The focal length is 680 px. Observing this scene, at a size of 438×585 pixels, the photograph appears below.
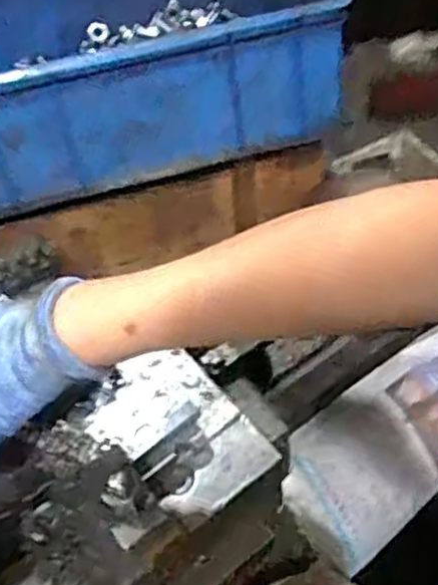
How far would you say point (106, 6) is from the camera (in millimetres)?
814

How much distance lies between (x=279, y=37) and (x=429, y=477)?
1.358 feet

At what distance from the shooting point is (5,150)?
0.61 meters

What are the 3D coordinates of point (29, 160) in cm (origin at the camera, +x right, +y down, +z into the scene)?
(-17.2, -12.1, 62.0)

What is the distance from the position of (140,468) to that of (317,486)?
231 millimetres

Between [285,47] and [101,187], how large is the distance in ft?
0.72

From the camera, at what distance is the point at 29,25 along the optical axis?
2.644 ft

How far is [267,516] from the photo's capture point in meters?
0.47

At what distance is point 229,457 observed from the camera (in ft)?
1.45

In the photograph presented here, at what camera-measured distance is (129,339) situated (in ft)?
1.11

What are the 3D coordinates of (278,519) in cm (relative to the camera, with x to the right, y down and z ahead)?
(3.9, 14.5, 46.9)

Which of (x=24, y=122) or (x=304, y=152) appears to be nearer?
(x=24, y=122)

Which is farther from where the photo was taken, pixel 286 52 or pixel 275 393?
pixel 286 52

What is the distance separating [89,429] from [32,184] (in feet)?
0.89

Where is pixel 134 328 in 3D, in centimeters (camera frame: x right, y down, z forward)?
(-4.0, 1.6, 33.9)

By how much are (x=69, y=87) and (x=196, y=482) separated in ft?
1.14

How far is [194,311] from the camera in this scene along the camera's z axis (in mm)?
340

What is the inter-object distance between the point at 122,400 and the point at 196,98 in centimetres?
29.0

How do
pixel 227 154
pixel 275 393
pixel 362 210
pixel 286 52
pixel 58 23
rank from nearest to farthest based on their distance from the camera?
pixel 362 210
pixel 275 393
pixel 286 52
pixel 227 154
pixel 58 23

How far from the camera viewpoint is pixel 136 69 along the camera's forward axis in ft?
1.90

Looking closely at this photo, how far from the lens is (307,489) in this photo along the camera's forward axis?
605 mm

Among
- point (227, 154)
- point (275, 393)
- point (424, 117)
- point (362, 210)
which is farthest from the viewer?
point (424, 117)

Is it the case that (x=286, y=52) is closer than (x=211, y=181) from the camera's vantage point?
Yes
